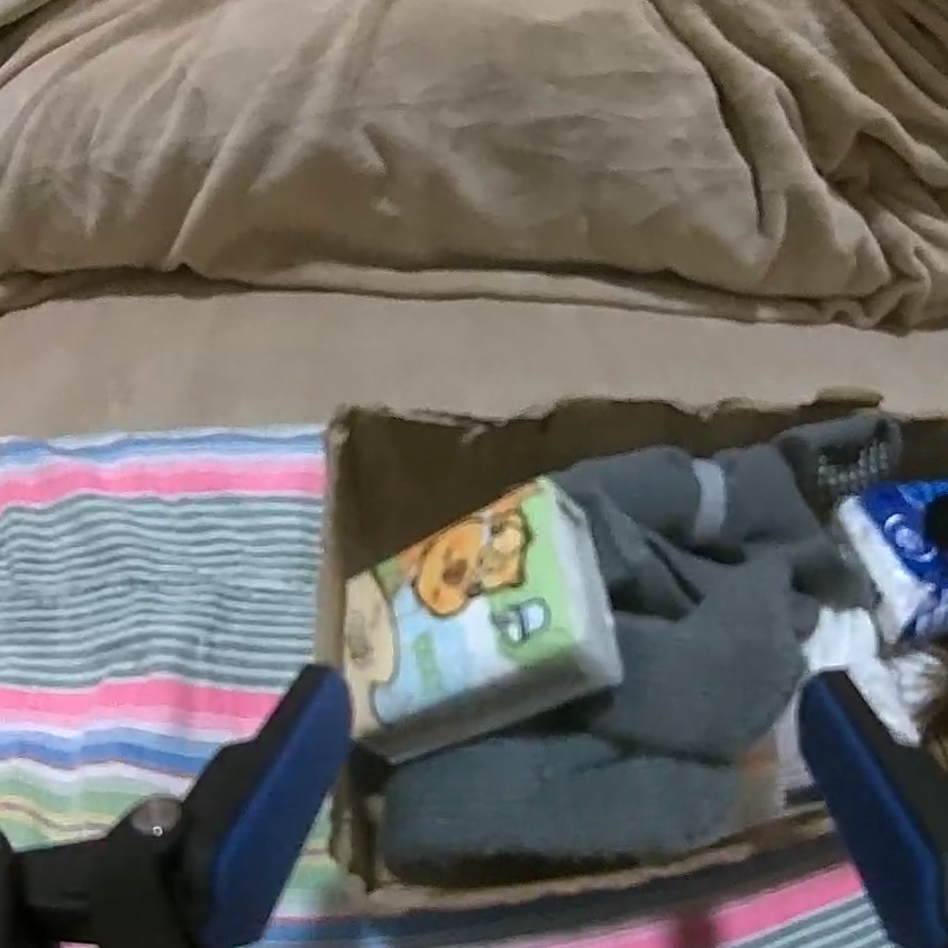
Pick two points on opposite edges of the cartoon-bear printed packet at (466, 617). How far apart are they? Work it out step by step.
Actual span ≈ 4.7 cm
Edge pixels: (435, 533), (507, 726)
Apparent span = √((507 − 435)² + (726 − 533)²) = 206 px
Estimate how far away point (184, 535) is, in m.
0.204
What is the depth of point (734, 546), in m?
0.194
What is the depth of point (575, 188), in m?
0.345
